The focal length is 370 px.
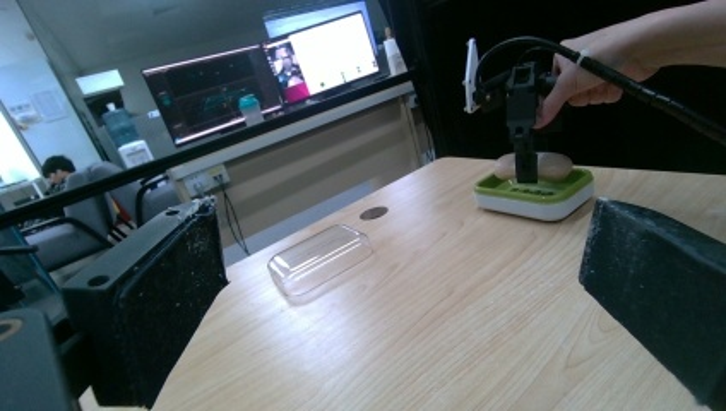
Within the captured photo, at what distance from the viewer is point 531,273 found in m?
0.372

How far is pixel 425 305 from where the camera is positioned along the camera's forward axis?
1.239 ft

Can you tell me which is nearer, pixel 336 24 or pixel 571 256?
pixel 571 256

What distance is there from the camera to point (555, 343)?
28.7 centimetres

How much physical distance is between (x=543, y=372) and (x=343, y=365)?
16.6 cm

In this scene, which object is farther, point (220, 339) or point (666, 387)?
point (220, 339)

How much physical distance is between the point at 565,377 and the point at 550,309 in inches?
2.86

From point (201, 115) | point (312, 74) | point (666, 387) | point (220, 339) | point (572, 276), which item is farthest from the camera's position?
point (312, 74)

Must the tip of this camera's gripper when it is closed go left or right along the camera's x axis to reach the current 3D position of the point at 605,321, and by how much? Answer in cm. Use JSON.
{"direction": "right", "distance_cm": 18.1}

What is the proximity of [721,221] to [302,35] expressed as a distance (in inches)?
59.59

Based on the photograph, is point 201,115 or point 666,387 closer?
point 666,387

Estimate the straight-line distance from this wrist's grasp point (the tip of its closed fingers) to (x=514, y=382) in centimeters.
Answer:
22.4

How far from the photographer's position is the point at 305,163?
1.514 meters

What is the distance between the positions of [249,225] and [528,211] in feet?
4.007

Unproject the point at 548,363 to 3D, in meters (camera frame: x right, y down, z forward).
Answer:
(0.137, 0.117, 0.272)

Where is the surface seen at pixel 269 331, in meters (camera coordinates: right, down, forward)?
(-0.106, 0.142, 0.419)

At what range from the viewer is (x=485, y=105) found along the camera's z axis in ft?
1.445

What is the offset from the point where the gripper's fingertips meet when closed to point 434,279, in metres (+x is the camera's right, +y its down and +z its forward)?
(0.069, 0.080, 0.302)

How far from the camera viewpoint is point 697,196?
15.94 inches

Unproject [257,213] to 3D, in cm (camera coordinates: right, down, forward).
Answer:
(-42.1, 2.9, 148.3)

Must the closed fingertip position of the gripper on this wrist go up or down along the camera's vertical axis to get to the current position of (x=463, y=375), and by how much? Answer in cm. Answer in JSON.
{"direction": "down", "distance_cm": 13.0}

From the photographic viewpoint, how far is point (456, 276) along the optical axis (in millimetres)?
405

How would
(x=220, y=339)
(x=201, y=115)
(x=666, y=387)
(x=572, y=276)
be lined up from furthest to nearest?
(x=201, y=115) → (x=220, y=339) → (x=572, y=276) → (x=666, y=387)

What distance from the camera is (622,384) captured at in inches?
9.49

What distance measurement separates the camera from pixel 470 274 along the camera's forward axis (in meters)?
0.400

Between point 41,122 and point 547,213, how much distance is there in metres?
4.139

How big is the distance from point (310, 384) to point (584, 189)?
14.80 inches
